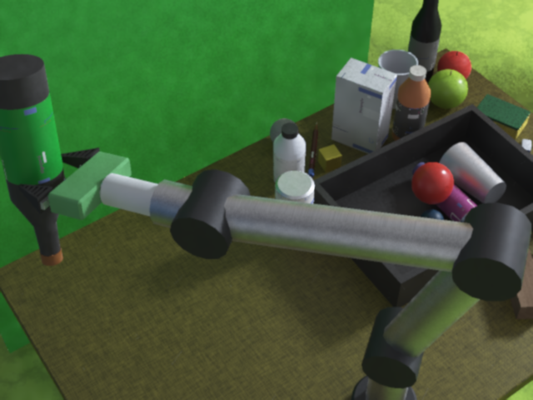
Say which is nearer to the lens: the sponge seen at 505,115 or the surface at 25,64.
The closer one is the surface at 25,64.

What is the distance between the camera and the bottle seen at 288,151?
150 centimetres from the camera.

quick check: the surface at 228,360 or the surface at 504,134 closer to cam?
The surface at 228,360, it seems.

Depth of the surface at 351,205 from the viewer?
154 centimetres or so.

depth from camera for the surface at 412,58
It's about 167 centimetres away.

